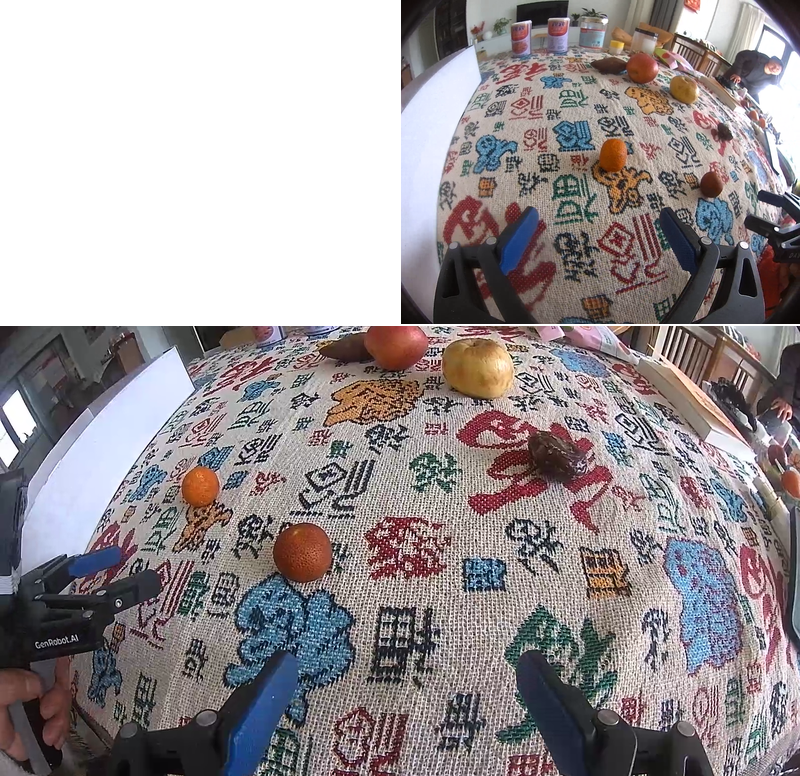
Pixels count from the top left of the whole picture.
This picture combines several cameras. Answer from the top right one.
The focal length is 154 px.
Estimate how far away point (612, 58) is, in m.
0.280
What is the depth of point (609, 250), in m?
0.113
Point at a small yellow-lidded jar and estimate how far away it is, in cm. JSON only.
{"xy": [616, 46], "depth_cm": 39.7}
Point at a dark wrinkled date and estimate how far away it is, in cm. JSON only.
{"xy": [724, 131], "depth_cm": 22.3}
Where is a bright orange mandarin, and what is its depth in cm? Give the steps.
Position in the image: (613, 155)
Edges: (612, 172), (613, 138)
Apparent size = sqrt((613 - 612)**2 + (172 - 138)**2) = 34 px
Actual size ~ 3.2 cm
Distance = focal length * actual size / apparent size = 154 * 3.2 / 34 = 14.5 cm
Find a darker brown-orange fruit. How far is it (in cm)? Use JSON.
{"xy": [712, 184], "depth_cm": 14.0}
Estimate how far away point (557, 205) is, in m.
0.129
